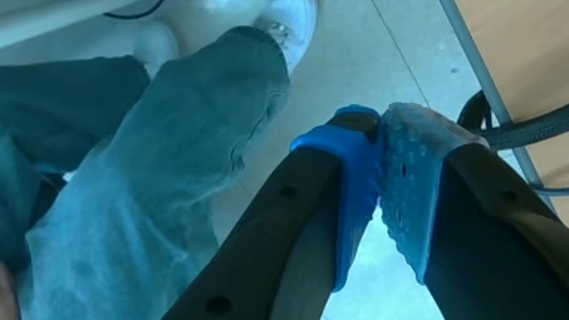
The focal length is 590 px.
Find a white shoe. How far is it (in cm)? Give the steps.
Pixel: (288, 18)
Endpoints: (267, 5), (311, 35)
Size in pixels = sqrt((311 - 267)**2 + (35 - 5)**2) = 53 px
Actual size ~ 10.2 cm
Distance = focal length * actual size / size in pixels = 590 * 10.2 / 53 = 113.5 cm
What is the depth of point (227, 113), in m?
0.886
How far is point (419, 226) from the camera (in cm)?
11.4
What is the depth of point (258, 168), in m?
1.296
